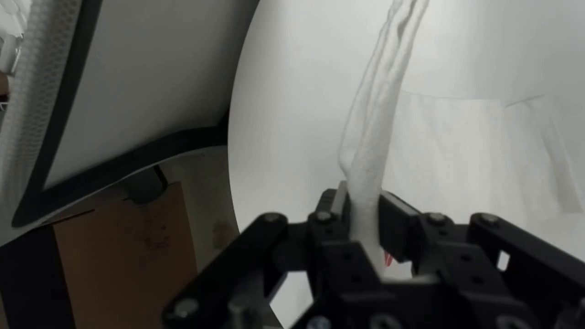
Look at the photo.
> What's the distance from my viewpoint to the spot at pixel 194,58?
16.7 in
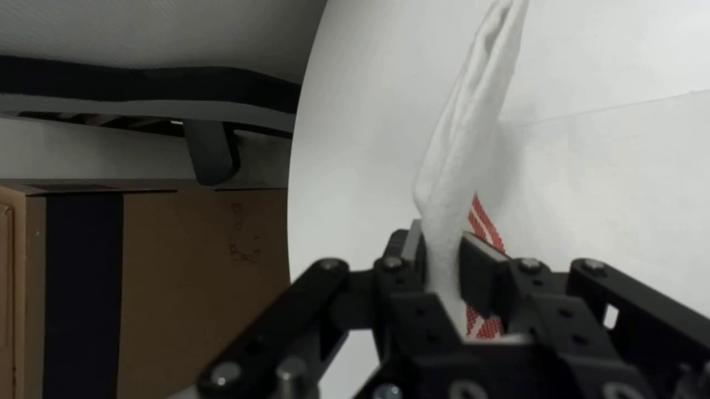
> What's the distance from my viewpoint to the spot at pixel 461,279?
6.1 in
